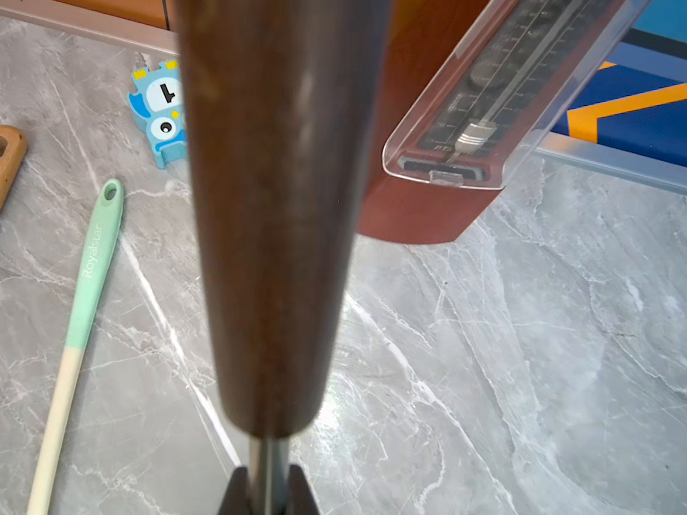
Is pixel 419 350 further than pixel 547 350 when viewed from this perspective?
No

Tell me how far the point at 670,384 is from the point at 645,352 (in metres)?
0.026

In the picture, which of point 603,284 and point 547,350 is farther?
point 603,284

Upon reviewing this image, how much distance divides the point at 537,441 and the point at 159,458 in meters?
0.253

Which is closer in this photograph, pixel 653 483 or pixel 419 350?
pixel 419 350

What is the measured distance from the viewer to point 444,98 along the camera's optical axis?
207mm

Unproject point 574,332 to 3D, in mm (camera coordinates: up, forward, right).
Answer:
(-54, 321, 168)

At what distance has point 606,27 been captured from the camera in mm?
179

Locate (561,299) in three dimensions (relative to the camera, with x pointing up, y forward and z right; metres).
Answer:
(-0.031, 0.326, 0.161)

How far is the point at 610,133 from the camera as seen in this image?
1.343ft

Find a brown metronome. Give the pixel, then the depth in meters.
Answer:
[471, 118], 0.214 meters

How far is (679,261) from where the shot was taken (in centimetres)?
37.0

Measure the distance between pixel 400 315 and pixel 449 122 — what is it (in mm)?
126

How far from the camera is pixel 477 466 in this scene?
0.876ft

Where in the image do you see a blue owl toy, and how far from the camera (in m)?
[160,112], 0.254 m

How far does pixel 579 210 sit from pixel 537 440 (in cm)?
18.0

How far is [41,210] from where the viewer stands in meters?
0.227

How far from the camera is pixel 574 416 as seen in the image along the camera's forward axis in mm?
299

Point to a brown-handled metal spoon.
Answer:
[267, 206]

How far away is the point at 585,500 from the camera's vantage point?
0.283 m
